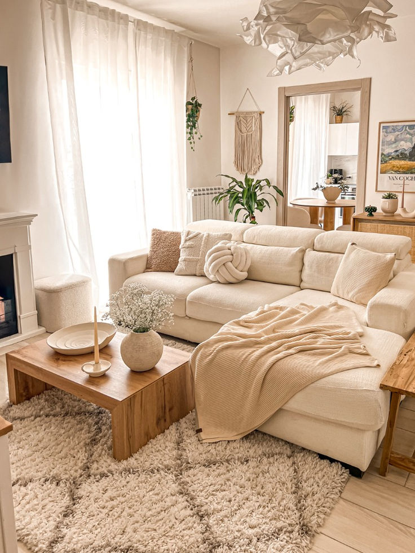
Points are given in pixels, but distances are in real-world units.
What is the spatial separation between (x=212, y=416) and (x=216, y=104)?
4.69 metres

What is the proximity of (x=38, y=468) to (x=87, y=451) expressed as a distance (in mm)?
230

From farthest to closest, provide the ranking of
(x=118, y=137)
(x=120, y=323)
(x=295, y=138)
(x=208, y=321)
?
(x=295, y=138)
(x=118, y=137)
(x=208, y=321)
(x=120, y=323)

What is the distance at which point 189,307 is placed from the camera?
354cm

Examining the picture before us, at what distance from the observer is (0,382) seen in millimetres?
3072

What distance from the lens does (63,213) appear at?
420 cm

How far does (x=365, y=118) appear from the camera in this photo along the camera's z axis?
5.22 meters

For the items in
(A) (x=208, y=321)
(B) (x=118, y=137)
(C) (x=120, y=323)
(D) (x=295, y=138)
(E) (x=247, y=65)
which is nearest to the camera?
(C) (x=120, y=323)

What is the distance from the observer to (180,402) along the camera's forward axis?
2.58 metres

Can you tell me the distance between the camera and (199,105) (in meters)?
5.68

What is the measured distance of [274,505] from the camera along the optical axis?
1.97 meters

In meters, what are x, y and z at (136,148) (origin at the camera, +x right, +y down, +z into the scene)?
(-0.72, -1.28, 4.87)

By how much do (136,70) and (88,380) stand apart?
346 cm

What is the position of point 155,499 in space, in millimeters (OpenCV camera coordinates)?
(-216, 923, 2008)

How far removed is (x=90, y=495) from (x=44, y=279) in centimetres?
246

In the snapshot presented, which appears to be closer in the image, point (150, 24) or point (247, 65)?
point (150, 24)

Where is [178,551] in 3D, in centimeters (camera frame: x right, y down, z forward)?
(-10, 99, 175)

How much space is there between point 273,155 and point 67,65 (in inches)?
109

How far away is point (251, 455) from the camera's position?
2.29 metres

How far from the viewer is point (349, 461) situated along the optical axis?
2.15 meters

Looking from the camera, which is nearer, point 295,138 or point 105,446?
point 105,446

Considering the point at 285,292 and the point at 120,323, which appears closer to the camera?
the point at 120,323

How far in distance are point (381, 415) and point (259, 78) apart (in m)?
4.81
